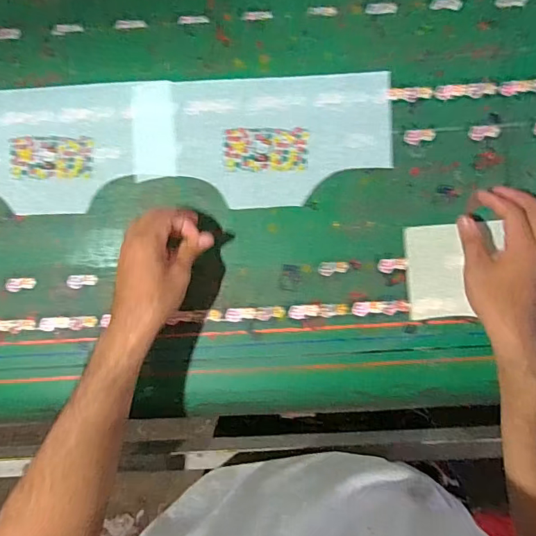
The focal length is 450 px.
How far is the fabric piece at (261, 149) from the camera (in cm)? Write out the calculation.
Edge pixels: (133, 149), (391, 136)
Real size ≈ 30.6 cm
Size in pixels = √((391 - 133)² + (149 - 136)²) = 258 px
Distance = focal length · real size / size in pixels = 450 · 30.6 / 258 = 53.4 cm
